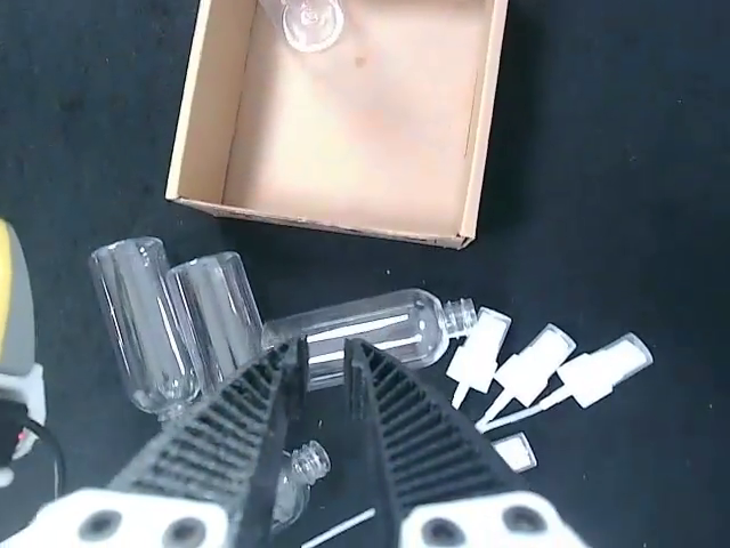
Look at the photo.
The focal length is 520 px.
Give me the depth of the point at (186,56).
32.4 centimetres
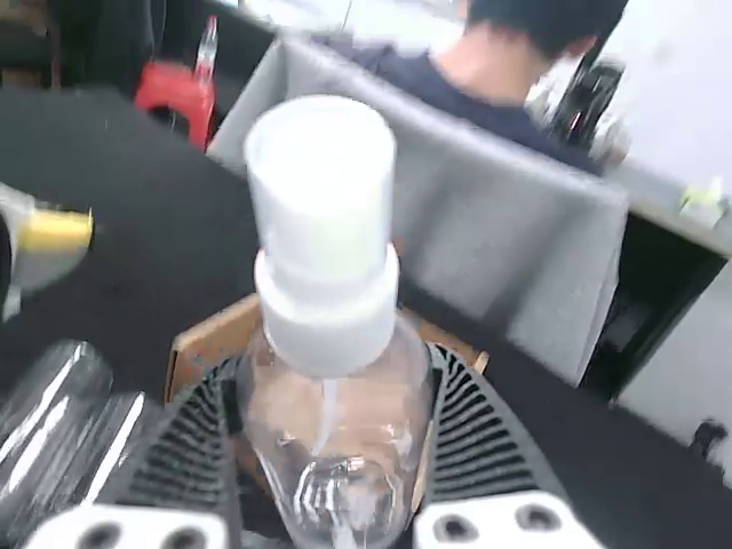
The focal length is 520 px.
Give me the depth of the point at (423,60).
66.0 centimetres
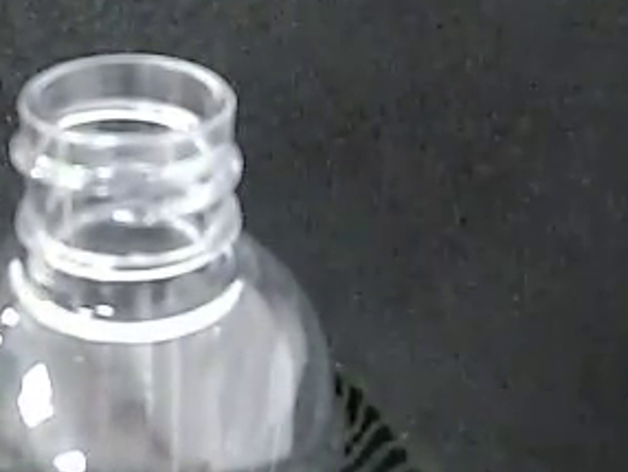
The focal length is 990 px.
Give me the depth of the uncapped bottle @ (121,196).
10.4 centimetres
